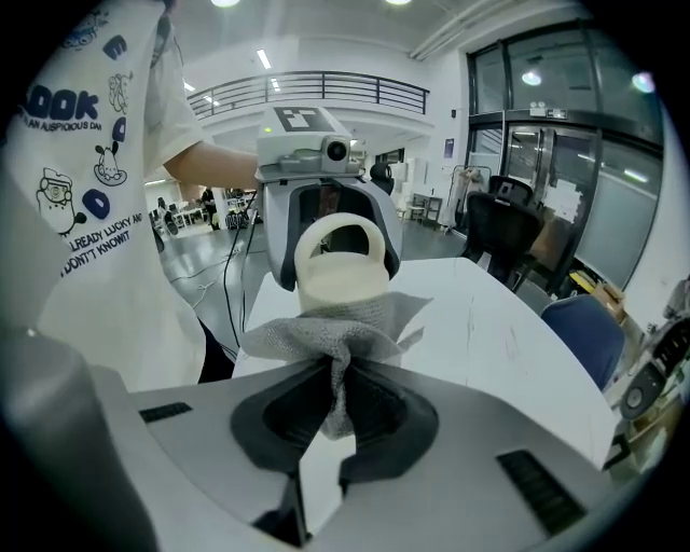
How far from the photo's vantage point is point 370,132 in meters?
3.624

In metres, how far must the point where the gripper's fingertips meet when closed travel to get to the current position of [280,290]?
0.300

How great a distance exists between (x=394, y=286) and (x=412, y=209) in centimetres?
434.2

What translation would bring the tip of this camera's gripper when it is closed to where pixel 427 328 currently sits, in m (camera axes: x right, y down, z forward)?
(0.174, 0.042, 0.180)

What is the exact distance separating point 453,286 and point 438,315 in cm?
13.9

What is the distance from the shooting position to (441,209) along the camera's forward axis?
3351 mm

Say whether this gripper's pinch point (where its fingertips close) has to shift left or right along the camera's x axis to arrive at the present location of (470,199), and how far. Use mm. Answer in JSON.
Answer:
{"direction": "right", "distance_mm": 862}

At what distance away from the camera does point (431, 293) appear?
1.210 feet

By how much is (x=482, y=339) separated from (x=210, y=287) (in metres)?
2.261

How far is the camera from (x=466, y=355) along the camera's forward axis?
22.6 centimetres

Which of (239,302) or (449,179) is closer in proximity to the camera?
(239,302)

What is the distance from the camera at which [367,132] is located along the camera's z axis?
3.621m

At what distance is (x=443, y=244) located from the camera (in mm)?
2791

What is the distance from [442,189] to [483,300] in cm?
410.1

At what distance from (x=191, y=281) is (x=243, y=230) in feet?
6.408

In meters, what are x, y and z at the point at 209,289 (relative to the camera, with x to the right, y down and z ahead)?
(-1.518, 0.114, 1.573)

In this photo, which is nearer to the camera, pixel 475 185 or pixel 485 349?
pixel 485 349

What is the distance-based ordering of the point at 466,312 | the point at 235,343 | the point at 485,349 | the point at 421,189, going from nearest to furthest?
1. the point at 485,349
2. the point at 466,312
3. the point at 235,343
4. the point at 421,189

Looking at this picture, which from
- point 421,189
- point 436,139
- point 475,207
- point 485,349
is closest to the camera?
point 485,349

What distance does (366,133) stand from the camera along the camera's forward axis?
12.180ft

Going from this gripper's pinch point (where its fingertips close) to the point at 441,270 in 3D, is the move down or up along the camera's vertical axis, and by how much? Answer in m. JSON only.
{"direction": "up", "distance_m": 0.083}

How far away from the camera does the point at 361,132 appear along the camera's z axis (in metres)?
3.648

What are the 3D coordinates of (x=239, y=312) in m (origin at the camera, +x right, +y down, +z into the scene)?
(-0.954, 0.307, 1.371)

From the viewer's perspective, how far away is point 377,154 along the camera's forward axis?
15.263ft

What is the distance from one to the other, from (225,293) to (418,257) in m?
2.613

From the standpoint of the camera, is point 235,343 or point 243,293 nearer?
point 235,343

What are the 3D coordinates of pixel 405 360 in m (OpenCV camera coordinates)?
(0.105, 0.132, 0.239)
